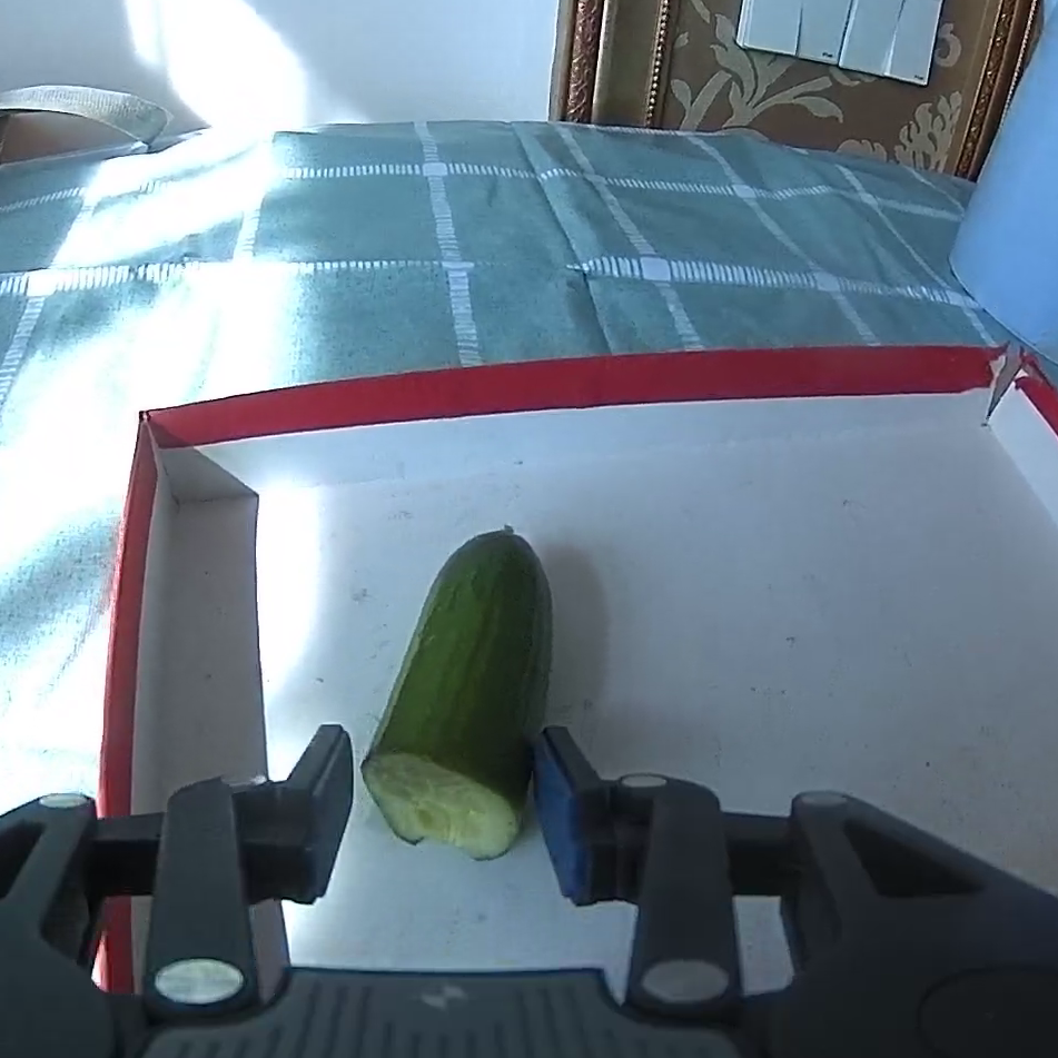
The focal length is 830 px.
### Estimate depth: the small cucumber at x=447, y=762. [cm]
roughly 15.3cm

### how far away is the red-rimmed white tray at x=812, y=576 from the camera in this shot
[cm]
roughly 22.9cm

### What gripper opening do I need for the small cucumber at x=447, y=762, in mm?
roughly 31mm

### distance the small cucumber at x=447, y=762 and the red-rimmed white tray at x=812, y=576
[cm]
roughly 13.6cm

